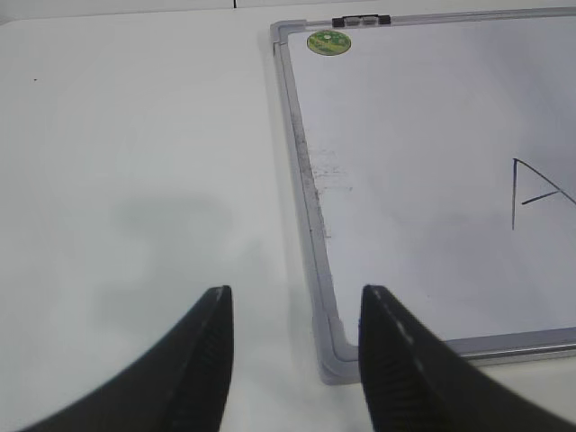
[request] Checking: how far is the board at (x=301, y=179) from my camera right now?
(A) 28 inches
(B) 9 inches
(C) 16 inches
[reply] (C) 16 inches
[request] Judge whether the spot at pixel (x=453, y=79) lies more than 40 inches away from the camera.
(A) No
(B) Yes
[reply] (A) No
[request] I need to know which is nearer the camera, the spot at pixel (x=480, y=42) or the spot at pixel (x=311, y=296).
(A) the spot at pixel (x=480, y=42)
(B) the spot at pixel (x=311, y=296)
[reply] (B) the spot at pixel (x=311, y=296)
